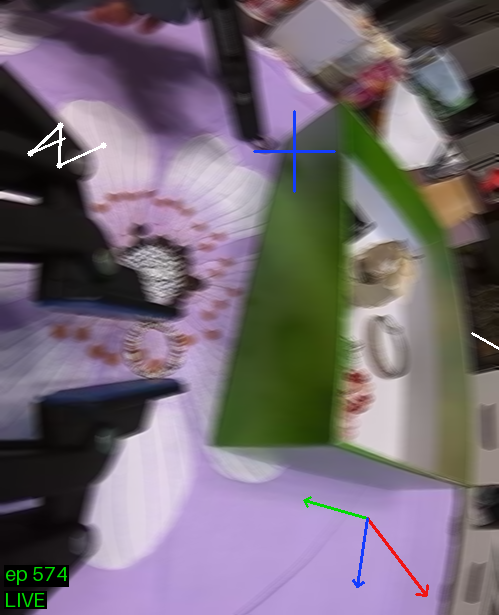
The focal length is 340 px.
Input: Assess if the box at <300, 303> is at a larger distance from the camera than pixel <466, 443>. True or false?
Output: False.
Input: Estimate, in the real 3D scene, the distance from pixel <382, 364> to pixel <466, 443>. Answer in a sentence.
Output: Going straight from pixel <382, 364> to pixel <466, 443> covers 10.3 centimeters.
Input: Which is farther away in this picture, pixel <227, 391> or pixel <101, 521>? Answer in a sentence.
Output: Of pixel <227, 391> and pixel <101, 521>, the more remote from the camera is pixel <227, 391>.
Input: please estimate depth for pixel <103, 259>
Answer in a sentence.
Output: Looking through the camera, pixel <103, 259> is about 7.8 centimeters away.
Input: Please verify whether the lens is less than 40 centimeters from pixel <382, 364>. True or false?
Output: True.
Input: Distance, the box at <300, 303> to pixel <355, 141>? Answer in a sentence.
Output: A straight line from the box at <300, 303> to pixel <355, 141> would be 21.1 centimeters long.
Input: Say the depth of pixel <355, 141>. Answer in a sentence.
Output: Relative to the camera, pixel <355, 141> sits at a depth of 27.5 centimeters.
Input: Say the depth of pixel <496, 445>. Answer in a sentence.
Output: The scene depth at pixel <496, 445> is 122.7 centimeters.
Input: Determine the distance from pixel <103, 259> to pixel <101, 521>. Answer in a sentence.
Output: Measured in 3D, the distance from pixel <103, 259> to pixel <101, 521> is 10.6 centimeters.
